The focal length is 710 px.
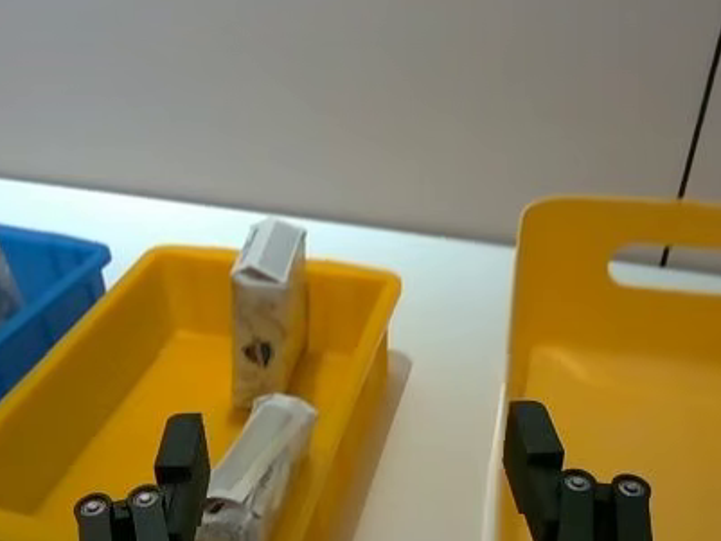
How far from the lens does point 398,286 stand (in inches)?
17.52

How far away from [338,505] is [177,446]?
244mm

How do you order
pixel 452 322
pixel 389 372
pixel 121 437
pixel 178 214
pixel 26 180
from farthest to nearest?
pixel 26 180, pixel 178 214, pixel 452 322, pixel 389 372, pixel 121 437

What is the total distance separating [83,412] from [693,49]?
473 mm

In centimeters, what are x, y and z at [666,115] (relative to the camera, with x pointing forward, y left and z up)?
(53.9, -22.5, 11.3)

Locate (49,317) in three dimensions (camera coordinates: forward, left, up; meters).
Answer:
(0.424, 0.191, -0.029)

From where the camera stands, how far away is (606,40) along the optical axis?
522 mm

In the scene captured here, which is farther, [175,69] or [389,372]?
[175,69]

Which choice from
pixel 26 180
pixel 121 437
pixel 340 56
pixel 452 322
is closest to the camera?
pixel 121 437

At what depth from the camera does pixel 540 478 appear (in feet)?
0.525

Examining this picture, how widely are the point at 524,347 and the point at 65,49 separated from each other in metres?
0.486

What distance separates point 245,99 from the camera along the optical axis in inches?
24.56

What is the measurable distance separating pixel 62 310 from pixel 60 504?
11.9cm

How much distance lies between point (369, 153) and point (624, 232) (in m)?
0.259

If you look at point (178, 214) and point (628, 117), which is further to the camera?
point (178, 214)

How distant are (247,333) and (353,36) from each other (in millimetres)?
279

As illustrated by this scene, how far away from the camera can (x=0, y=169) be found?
2.424ft

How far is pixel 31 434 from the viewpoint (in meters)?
0.375

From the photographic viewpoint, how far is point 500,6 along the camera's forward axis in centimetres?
52.9

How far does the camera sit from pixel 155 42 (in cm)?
61.6

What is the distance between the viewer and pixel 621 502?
0.493ft

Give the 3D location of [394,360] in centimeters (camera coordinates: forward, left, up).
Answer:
(49.4, -2.3, -6.3)

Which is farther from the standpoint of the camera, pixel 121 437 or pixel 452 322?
pixel 452 322
